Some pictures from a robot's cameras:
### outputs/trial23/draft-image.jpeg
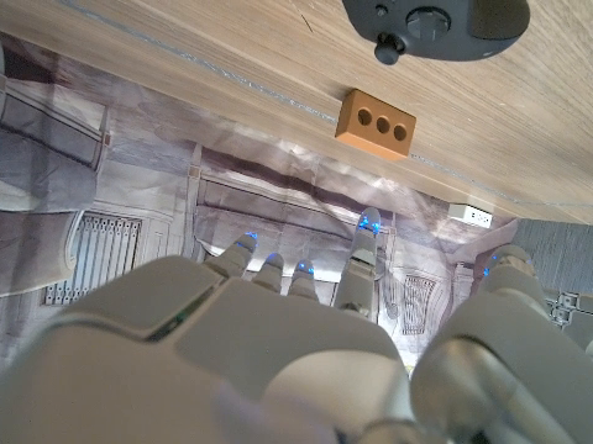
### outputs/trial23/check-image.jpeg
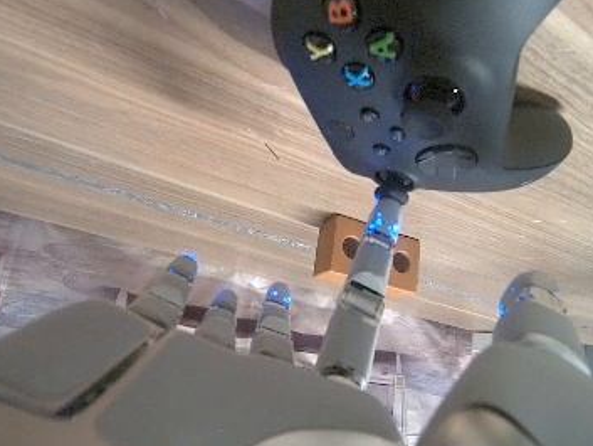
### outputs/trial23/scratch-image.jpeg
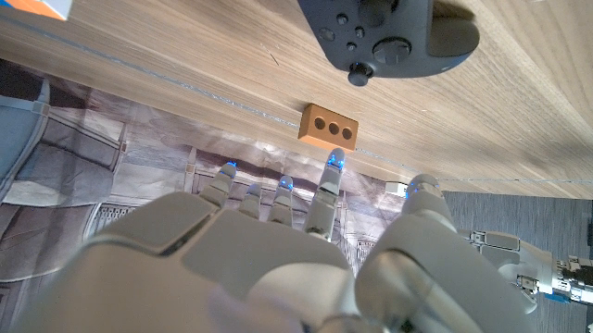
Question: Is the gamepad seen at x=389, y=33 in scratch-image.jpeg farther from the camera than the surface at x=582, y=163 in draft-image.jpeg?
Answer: no

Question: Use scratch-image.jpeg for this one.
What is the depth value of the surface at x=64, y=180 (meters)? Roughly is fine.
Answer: 0.49m

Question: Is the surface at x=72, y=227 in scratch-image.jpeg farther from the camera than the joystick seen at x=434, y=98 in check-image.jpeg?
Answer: yes

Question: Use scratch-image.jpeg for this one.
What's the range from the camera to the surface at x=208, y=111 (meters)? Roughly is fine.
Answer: 0.50m

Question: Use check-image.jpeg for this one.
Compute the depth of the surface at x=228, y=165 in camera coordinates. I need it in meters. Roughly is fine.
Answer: 0.31m

